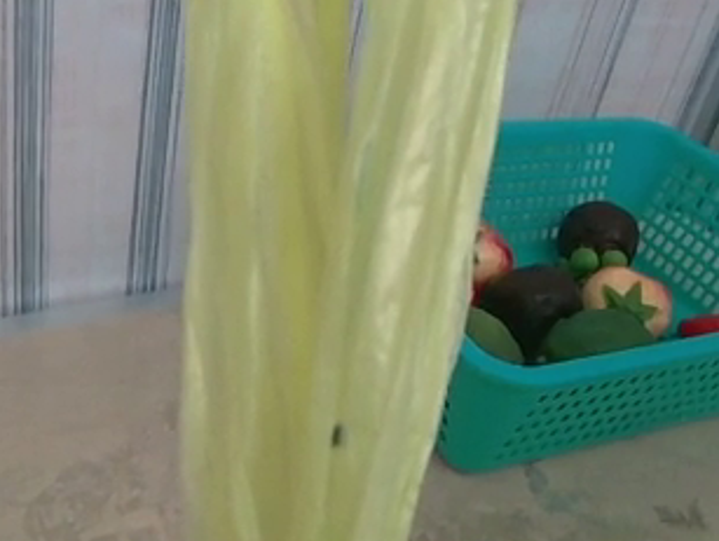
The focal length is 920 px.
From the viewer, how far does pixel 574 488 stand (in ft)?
1.771

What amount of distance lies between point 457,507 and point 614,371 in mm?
115

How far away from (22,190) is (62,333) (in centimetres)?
9.2

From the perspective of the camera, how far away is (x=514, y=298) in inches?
24.17

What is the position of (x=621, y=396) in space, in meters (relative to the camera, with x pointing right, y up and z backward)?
(0.145, -0.071, -0.527)

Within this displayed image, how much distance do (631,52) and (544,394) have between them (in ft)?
1.379

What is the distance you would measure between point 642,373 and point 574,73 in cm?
33.8

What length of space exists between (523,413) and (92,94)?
308 mm

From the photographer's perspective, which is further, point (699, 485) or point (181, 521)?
point (699, 485)

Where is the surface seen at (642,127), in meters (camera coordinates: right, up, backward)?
(0.225, 0.115, -0.755)

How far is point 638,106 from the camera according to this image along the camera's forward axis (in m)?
0.840

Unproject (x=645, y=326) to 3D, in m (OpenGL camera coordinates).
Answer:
(0.177, -0.035, -0.590)

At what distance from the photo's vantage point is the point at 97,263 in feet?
1.986

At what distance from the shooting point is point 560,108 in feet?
2.570

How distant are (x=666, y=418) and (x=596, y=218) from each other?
183 millimetres

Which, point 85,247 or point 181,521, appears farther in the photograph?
point 85,247

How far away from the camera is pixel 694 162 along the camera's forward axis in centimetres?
74.0

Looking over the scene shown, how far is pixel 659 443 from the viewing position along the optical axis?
1.939 feet

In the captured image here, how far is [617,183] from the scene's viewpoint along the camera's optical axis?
30.25 inches

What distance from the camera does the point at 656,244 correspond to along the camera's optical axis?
76.2 cm
